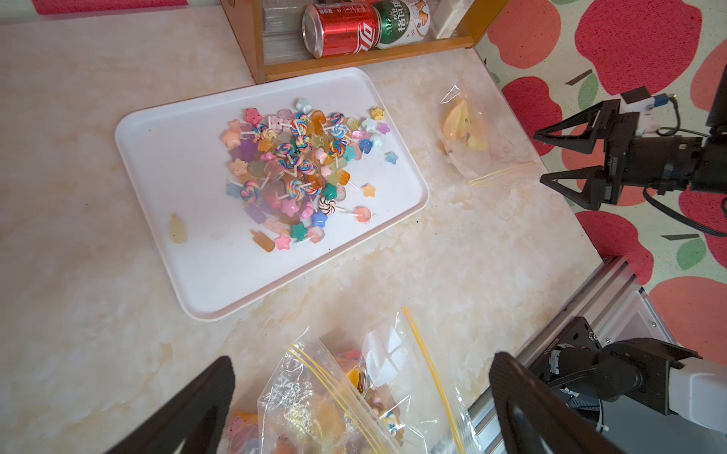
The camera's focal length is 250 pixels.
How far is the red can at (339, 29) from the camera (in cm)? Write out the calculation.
True size ≈ 12.6 cm
Edge pixels: (302, 31), (380, 28)
Size in pixels = √((380 − 302)² + (31 − 28)²) = 78 px
Depth = focal length × true size ÷ size in pixels = 250 × 12.6 ÷ 78 = 40.4 cm
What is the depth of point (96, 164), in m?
0.306
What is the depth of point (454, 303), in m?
0.406
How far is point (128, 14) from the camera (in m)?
0.367
